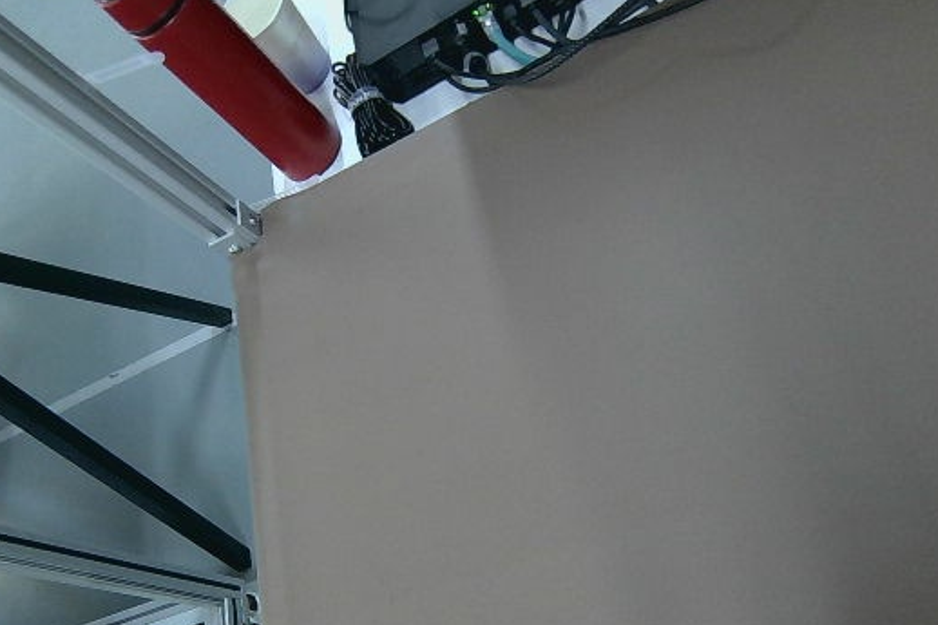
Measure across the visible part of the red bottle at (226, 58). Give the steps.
Physical size ≈ 5.8 cm
Edges: (196, 92), (247, 36)
Size in the image = √((247 - 196)² + (92 - 36)²) = 76 px
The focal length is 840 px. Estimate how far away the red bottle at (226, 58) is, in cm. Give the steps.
Depth = focal length · physical size / size in the image = 840 · 5.8 / 76 = 64.1 cm
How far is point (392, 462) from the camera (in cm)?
55.8
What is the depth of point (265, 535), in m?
0.587
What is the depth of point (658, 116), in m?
0.538
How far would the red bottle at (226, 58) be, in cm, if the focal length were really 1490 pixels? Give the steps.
Depth = focal length · physical size / size in the image = 1490 · 5.8 / 76 = 113.7 cm
